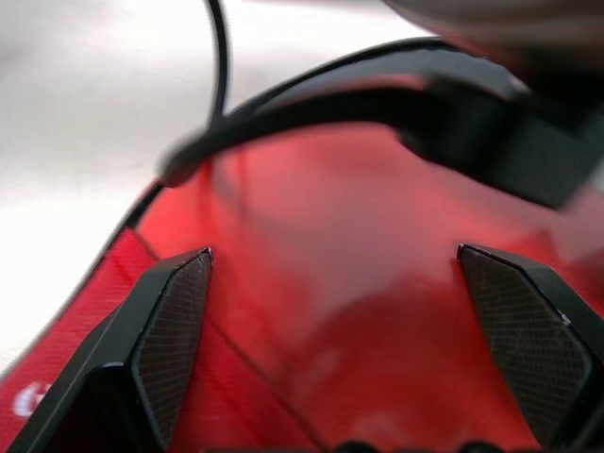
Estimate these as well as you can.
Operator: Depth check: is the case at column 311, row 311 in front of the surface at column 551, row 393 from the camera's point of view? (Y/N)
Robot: N.
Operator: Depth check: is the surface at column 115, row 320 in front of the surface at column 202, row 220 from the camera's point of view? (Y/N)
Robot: Y.
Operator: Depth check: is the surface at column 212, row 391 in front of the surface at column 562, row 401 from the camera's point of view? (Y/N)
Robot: N.
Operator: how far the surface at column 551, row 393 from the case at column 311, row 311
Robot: About 5.1 cm.
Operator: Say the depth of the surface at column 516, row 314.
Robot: About 7.7 cm.
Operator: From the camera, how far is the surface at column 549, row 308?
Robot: About 6.7 cm.
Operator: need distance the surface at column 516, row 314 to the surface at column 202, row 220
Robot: About 8.6 cm.
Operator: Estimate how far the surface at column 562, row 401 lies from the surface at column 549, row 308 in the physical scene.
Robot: About 1.6 cm.
